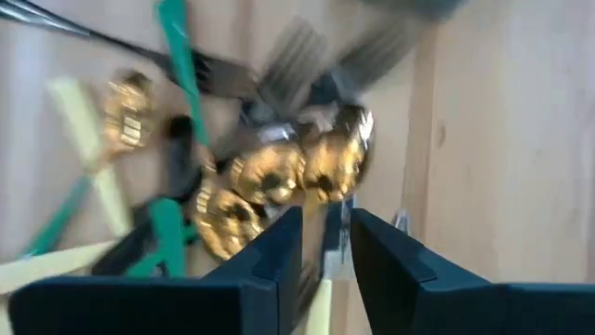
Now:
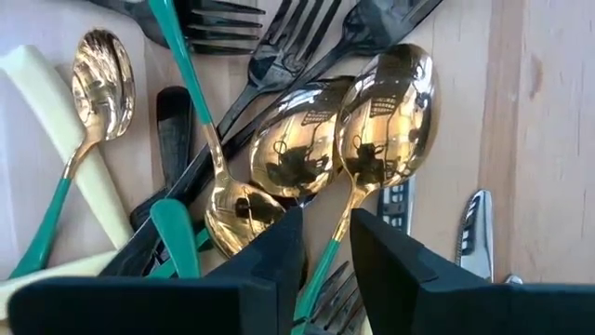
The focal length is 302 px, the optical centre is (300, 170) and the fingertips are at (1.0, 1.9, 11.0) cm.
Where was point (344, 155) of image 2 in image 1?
[303, 175]
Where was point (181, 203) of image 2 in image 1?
[177, 204]
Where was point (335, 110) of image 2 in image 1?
[299, 143]
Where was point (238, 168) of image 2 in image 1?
[223, 180]
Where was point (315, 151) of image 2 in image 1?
[283, 171]
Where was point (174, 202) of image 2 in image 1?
[171, 203]
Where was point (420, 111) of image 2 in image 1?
[362, 151]
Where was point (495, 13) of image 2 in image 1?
[413, 89]
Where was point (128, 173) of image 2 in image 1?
[137, 178]
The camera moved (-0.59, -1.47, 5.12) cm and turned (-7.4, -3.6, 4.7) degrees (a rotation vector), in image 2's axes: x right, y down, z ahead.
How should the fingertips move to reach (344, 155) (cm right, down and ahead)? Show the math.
Match in image 1: (303, 175)
Lens distortion: small
Without the rotation = (303, 175) rotated by (7.4, 3.6, -4.7) degrees = (321, 135)
Shift in x = 321 - 344 = -23 px
Pixels from centre = 321 - 300 = 21 px
Depth = (focal length * move right - pixels from centre * move ahead) / shift = (302 * (-0.59) - 21 * 5.12) / (-23) = (-178.18 - 107.52) / (-23) = -285.7 / (-23) = 12.4 cm
Right of the camera = (x - centre x) * depth / focal length = (344 - 300) * 12.4 / 302 = 1.8 cm
Down from the camera = (y - centre y) * depth / focal length = (155 - 170) * 12.4 / 302 = -0.6 cm
From the fingertips = (right, down, depth) - fingertips = (1.8, -0.6, 12.4) - (1.0, 1.9, 11.0) = (0.8, -2.5, 1.4) cm
Between the fingers? no
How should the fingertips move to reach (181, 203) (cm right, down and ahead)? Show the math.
Match in image 1: (177, 204)
Lens distortion: small
Without the rotation = (177, 204) rotated by (7.4, 3.6, -4.7) degrees = (201, 173)
Shift in y = 173 - 203 = -30 px
Pixels from centre = 173 - 170 = 3 px
Depth = (focal length * move down - pixels from centre * move ahead) / shift = (302 * (-1.47) - 3 * 5.12) / (-30) = (-443.94 - 15.36) / (-30) = -459.3 / (-30) = 15.3 cm
Right of the camera = (x - centre x) * depth / focal length = (181 - 300) * 15.3 / 302 = -6.0 cm
Down from the camera = (y - centre y) * depth / focal length = (203 - 170) * 15.3 / 302 = 1.7 cm
From the fingertips = (right, down, depth) - fingertips = (-6.0, 1.7, 15.3) - (1.0, 1.9, 11.0) = (-7.0, -0.2, 4.3) cm
Between the fingers? no
